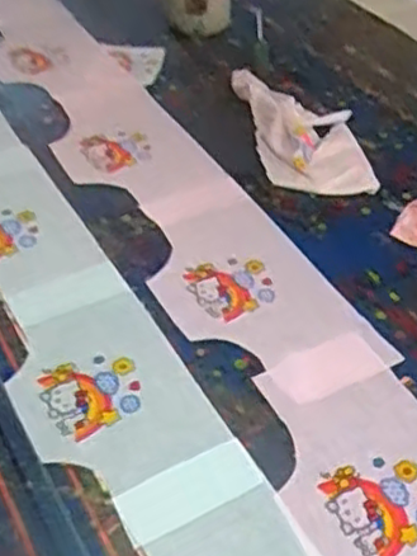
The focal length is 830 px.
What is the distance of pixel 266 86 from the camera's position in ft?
3.27

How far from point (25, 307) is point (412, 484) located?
1.220 ft

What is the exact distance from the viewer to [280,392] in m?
0.67

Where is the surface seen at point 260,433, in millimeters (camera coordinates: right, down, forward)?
(41, 121, 654)

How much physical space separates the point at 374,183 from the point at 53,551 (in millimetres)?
496

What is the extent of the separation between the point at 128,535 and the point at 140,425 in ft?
0.30

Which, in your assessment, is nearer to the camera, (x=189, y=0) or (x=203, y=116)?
(x=203, y=116)

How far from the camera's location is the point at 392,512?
602mm

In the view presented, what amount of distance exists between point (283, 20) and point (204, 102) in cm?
28.3

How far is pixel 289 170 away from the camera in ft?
2.95

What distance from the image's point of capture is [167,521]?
1.975 ft

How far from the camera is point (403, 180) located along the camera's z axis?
889 mm

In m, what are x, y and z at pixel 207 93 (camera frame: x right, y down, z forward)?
(-0.002, -0.226, 1.007)

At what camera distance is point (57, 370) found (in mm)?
704

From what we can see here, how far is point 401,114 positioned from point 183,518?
1.948 ft

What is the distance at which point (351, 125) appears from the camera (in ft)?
3.15

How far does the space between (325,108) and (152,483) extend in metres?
0.55

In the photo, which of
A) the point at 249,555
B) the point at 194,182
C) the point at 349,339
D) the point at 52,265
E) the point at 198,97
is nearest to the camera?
the point at 249,555

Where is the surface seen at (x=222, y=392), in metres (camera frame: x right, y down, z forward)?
(0.012, 0.093, 0.683)

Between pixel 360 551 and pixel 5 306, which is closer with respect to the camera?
pixel 360 551

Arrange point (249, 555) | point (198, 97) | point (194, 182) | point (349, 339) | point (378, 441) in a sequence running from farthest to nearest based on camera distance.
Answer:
point (198, 97) → point (194, 182) → point (349, 339) → point (378, 441) → point (249, 555)

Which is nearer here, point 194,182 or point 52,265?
point 52,265

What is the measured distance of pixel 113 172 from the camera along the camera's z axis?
91.5 cm
